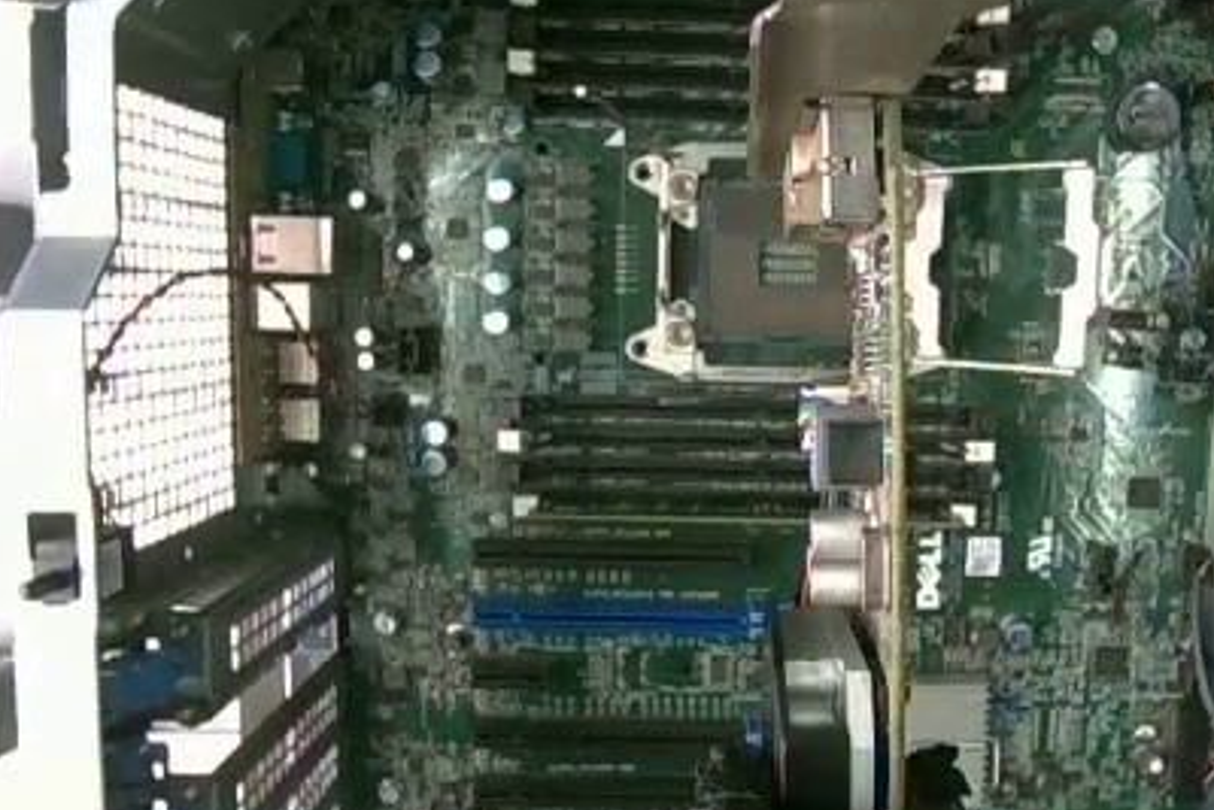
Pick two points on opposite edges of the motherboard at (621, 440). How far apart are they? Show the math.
Physical size ≈ 30.3 cm
Edges: (267, 433), (1204, 454)
Size in pixels = √((1204 − 267)² + (454 − 433)²) = 937 px
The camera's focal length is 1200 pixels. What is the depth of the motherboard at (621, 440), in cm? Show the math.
Distance = focal length × physical size / size in pixels = 1200 × 30.3 / 937 = 38.8 cm
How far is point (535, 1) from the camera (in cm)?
35.6
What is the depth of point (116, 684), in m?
0.267
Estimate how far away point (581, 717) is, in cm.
39.9
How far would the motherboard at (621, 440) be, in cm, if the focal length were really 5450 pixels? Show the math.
Distance = focal length × physical size / size in pixels = 5450 × 30.3 / 937 = 176.2 cm
